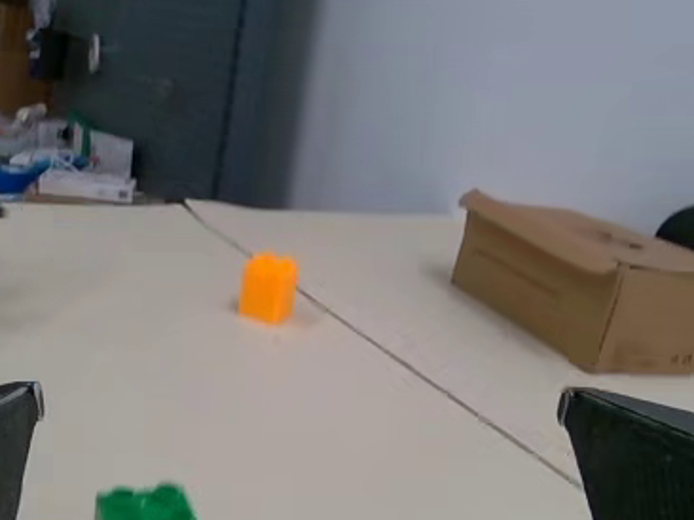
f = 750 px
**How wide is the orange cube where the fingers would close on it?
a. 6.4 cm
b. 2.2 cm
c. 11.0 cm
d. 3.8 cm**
d. 3.8 cm

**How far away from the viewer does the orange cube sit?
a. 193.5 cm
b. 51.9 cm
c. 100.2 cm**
b. 51.9 cm

